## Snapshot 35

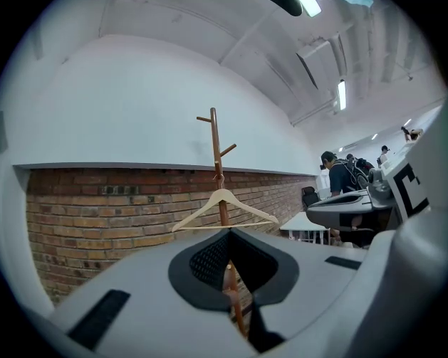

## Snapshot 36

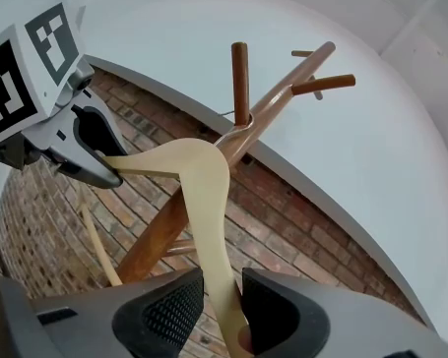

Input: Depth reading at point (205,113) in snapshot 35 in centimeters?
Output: 73.9 centimeters.
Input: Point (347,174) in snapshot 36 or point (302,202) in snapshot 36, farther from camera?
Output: Point (302,202) in snapshot 36.
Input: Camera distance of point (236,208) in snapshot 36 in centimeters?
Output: 45.3 centimeters.
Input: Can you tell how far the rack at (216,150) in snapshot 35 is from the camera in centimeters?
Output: 49.6 centimeters.
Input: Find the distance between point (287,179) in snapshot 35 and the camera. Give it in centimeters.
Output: 152.3 centimeters.
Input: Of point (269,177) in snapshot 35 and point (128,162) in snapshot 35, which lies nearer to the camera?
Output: Point (128,162) in snapshot 35.
